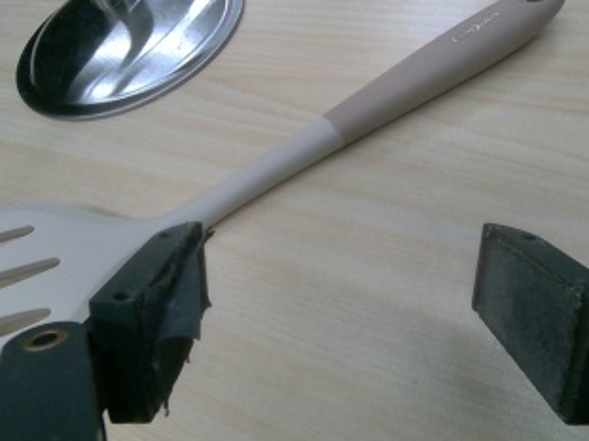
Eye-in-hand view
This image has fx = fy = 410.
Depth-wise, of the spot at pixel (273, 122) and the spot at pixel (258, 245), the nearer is the spot at pixel (258, 245).
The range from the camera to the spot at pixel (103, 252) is 0.169 m.
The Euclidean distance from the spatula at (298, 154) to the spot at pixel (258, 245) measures 0.041 m.
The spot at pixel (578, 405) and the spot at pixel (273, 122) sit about 0.156 m from each other.
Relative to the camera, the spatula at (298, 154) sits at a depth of 0.169 m.
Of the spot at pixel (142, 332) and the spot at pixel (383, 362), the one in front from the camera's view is the spot at pixel (142, 332).
